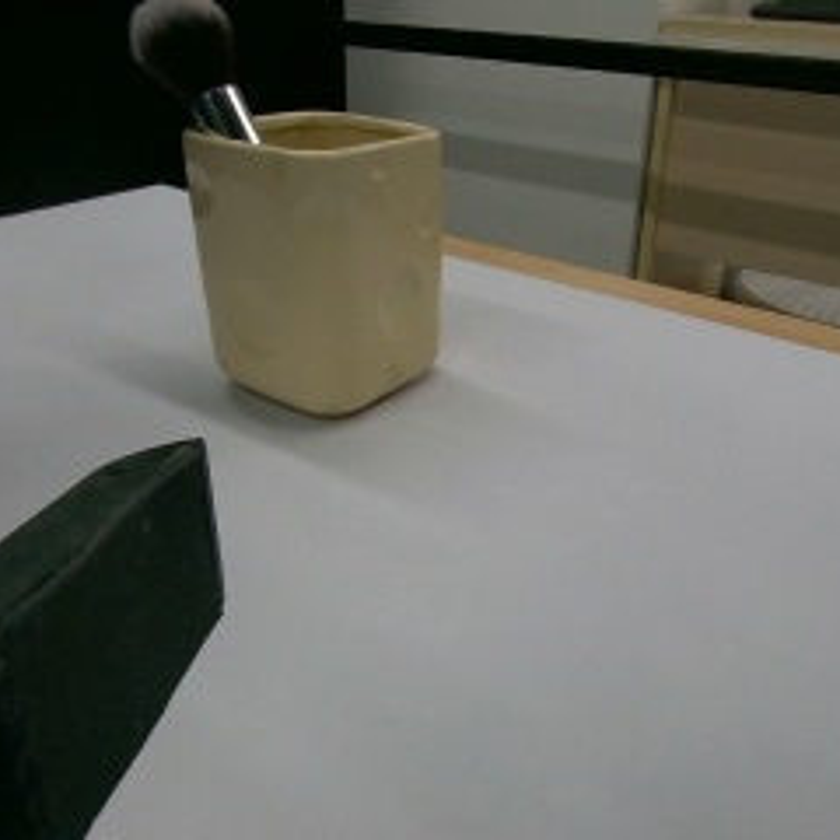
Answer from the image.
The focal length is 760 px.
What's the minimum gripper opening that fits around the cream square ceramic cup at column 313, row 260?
~9.6 cm
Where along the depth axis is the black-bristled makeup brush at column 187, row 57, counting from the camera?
~28.1 cm
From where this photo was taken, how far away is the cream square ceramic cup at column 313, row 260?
~27.8 cm
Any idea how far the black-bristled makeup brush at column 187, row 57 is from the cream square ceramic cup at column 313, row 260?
~9.0 cm
